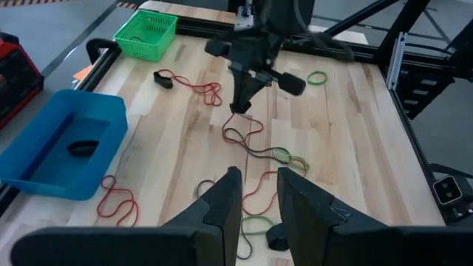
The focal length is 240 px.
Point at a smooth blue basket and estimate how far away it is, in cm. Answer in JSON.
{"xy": [83, 115], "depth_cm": 47.3}
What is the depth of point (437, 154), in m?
1.513
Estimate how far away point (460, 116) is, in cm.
176.7
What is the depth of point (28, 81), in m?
1.488
